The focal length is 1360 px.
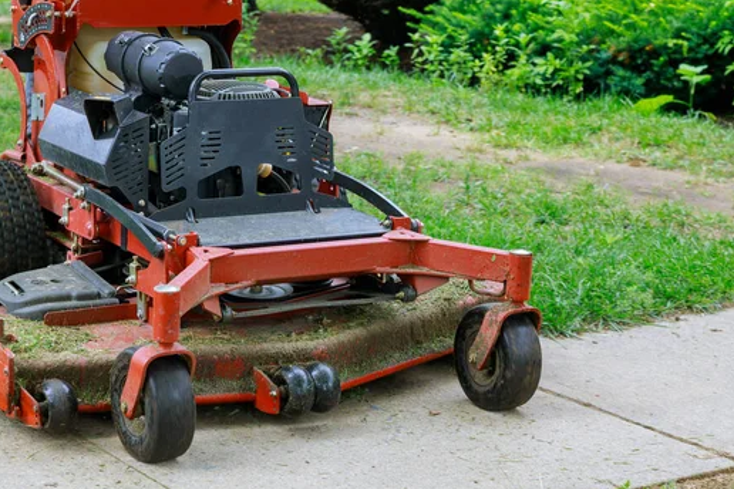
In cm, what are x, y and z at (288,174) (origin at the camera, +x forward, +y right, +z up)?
(516, -30, 27)

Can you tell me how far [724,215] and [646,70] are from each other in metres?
3.53

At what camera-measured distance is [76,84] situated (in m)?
5.47

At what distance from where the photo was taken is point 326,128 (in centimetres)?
522

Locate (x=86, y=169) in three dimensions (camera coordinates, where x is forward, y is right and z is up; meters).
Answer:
(4.81, -1.00, 0.27)

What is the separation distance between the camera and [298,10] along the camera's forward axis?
1652 centimetres

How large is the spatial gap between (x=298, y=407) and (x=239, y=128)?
1.05 metres

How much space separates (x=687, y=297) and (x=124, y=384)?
2.85m

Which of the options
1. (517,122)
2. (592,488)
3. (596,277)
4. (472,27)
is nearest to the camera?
(592,488)

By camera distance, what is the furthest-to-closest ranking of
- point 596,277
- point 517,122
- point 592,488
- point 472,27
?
point 472,27
point 517,122
point 596,277
point 592,488

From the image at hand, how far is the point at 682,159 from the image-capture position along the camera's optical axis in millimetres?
8618

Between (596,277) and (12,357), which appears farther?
(596,277)

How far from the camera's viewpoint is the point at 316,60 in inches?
504

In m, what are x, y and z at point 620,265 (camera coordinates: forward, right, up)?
(6.24, 1.16, -0.09)

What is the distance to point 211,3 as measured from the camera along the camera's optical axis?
5.47m

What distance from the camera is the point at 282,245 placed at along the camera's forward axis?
451 centimetres

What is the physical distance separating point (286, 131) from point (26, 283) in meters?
1.05

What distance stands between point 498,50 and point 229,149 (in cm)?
675

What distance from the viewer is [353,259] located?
4492 mm

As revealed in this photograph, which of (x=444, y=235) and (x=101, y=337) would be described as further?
(x=444, y=235)

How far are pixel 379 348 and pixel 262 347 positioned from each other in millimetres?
481

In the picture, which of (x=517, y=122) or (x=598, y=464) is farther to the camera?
(x=517, y=122)

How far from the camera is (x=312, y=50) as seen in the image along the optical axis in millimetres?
13519
